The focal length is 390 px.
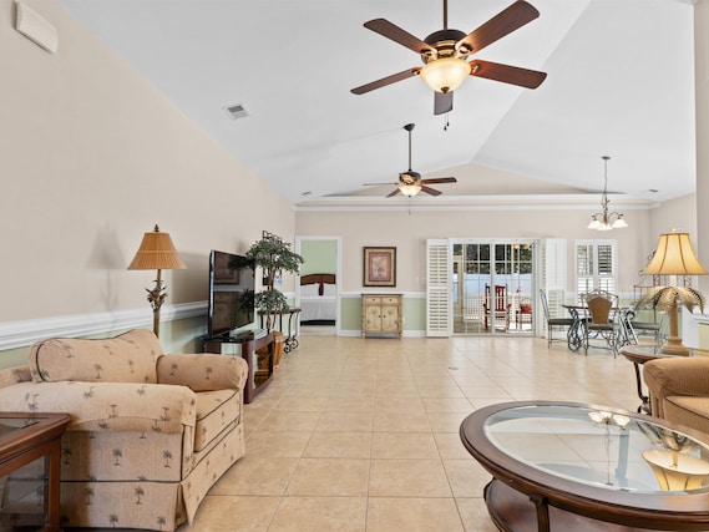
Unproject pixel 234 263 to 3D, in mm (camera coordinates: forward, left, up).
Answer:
(4125, 1249, 26)

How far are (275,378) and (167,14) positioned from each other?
3.69 m

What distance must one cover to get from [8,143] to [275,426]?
2.48 metres

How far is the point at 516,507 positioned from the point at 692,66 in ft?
14.5

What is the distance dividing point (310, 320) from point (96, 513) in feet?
25.4

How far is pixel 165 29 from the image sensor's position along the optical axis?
100 inches

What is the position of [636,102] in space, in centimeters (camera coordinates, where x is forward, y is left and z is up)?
(437, -326, 189)

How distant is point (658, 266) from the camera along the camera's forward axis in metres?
2.84

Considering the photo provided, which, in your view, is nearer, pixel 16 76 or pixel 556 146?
pixel 16 76

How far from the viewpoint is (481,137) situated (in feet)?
20.8

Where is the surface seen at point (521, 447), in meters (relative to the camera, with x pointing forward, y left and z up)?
(1.68, -0.74, -0.80)

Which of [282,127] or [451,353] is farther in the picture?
[451,353]

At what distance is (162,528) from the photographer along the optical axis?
1799mm

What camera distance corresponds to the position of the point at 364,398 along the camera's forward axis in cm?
389

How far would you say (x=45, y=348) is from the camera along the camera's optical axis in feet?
6.08

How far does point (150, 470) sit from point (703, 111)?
446 centimetres

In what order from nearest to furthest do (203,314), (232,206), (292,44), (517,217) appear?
(292,44) < (203,314) < (232,206) < (517,217)

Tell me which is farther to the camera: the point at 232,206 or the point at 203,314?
the point at 232,206

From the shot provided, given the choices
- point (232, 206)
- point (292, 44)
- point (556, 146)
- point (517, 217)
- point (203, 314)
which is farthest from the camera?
point (517, 217)

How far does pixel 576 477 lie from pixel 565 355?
5.25 metres

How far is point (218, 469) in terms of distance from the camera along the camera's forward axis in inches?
87.8

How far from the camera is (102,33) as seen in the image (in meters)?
2.50

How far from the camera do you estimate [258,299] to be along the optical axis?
4707 millimetres
